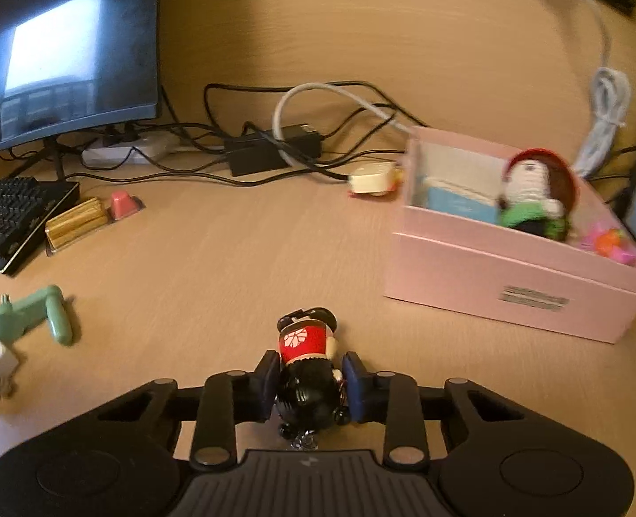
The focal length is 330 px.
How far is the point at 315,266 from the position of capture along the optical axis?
0.783 feet

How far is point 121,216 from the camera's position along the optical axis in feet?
0.980

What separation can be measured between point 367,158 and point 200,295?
286 mm

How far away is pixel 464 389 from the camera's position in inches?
3.19

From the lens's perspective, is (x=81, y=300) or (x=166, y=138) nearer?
(x=81, y=300)

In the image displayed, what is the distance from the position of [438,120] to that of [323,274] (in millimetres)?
259

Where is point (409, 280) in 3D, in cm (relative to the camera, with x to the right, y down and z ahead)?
(5.7, 1.3, 20.2)

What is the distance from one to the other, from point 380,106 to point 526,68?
191mm

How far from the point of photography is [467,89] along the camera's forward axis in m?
0.323

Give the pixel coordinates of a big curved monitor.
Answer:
[57, 56]

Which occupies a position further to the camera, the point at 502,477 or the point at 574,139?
the point at 574,139

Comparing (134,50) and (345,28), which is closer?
(134,50)

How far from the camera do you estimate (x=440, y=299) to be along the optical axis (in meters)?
0.202

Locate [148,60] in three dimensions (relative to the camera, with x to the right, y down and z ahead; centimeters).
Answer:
(-16.6, -20.2, 25.4)

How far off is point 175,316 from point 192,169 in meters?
0.252

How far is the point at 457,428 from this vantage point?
0.223 ft

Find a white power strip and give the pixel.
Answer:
(123,150)

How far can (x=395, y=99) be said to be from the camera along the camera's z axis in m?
0.357

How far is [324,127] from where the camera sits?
405 mm
